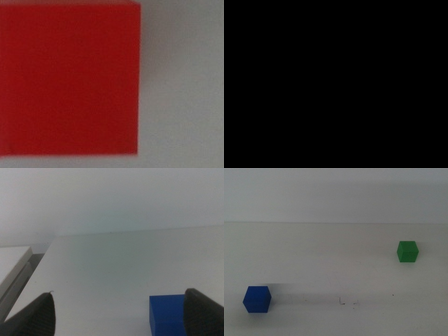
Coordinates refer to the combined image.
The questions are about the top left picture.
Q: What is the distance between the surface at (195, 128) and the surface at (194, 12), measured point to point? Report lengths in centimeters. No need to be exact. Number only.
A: 5
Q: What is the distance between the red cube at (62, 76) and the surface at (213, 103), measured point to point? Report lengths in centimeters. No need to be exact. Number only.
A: 9
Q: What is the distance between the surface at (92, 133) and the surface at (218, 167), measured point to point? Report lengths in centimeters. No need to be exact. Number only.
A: 9
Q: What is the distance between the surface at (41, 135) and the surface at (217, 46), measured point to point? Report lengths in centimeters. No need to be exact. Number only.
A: 9
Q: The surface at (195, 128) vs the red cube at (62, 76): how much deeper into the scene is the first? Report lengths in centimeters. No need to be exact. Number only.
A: 7
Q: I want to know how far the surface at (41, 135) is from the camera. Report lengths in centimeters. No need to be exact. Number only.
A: 15
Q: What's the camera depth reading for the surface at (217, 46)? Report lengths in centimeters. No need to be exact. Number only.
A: 21
